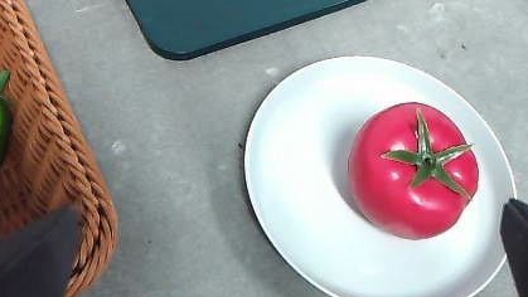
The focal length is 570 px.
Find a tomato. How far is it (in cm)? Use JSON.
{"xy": [413, 174], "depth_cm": 33.2}
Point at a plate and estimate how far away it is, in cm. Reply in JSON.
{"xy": [379, 272], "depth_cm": 35.7}
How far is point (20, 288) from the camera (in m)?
0.100
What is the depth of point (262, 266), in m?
0.349
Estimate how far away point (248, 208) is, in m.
0.369
